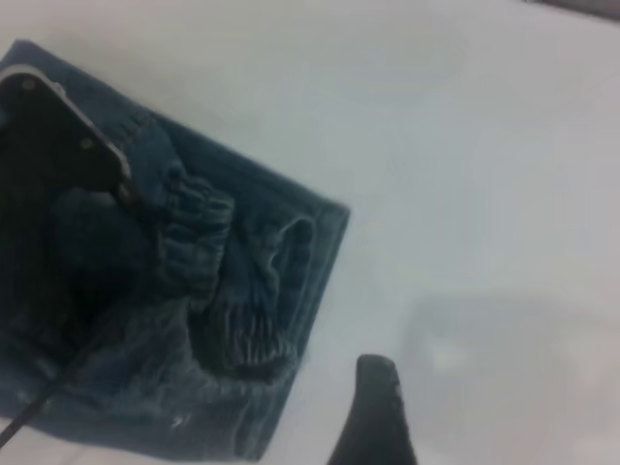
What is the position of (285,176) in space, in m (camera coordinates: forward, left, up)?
(0.454, 0.015, 0.047)

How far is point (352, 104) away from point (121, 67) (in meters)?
0.19

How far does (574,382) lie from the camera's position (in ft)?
1.36

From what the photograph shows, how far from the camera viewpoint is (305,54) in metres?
0.47

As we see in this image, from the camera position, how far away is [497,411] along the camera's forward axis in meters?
0.41

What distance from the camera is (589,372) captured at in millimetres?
414

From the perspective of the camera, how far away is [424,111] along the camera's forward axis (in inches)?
17.97

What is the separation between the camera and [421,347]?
1.391 feet

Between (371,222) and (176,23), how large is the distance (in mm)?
231

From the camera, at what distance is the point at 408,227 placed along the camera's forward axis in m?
0.44

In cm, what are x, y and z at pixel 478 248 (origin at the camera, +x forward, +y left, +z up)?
(43.4, -12.7, -0.8)

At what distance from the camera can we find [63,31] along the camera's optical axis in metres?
0.49

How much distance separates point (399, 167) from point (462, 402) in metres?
0.18

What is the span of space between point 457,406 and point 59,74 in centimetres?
39.8
